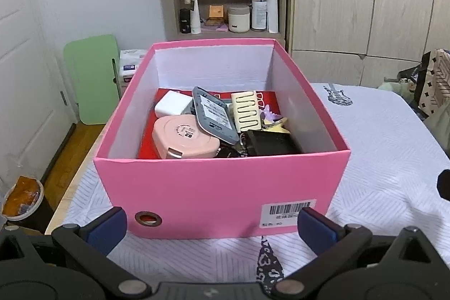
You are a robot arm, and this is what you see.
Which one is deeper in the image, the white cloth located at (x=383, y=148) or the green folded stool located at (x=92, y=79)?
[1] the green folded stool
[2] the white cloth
[1] the green folded stool
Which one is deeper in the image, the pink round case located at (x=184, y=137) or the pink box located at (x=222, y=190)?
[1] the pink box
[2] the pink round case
[2] the pink round case
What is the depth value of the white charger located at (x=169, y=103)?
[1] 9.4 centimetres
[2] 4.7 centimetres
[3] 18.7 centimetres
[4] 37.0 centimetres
[4] 37.0 centimetres
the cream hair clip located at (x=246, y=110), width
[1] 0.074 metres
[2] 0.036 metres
[2] 0.036 metres
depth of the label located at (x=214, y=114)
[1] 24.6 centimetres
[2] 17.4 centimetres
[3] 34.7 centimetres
[3] 34.7 centimetres
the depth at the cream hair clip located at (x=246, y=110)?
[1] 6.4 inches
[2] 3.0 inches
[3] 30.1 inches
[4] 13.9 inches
[4] 13.9 inches
